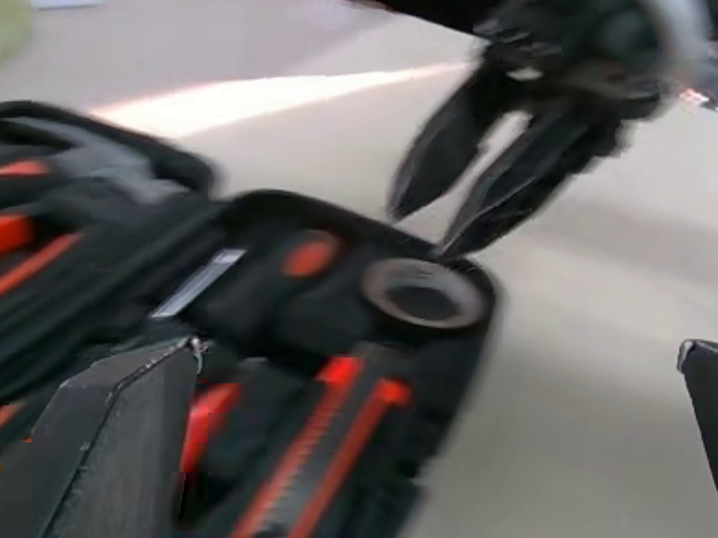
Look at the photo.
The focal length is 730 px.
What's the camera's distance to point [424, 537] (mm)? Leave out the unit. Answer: 220
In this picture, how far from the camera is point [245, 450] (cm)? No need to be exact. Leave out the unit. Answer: 21
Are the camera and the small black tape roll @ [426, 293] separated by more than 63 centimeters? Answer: nope
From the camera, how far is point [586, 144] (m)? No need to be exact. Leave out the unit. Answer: 0.27
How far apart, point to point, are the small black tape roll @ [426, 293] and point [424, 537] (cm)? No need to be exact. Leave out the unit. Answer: 11
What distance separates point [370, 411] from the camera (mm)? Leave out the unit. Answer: 237
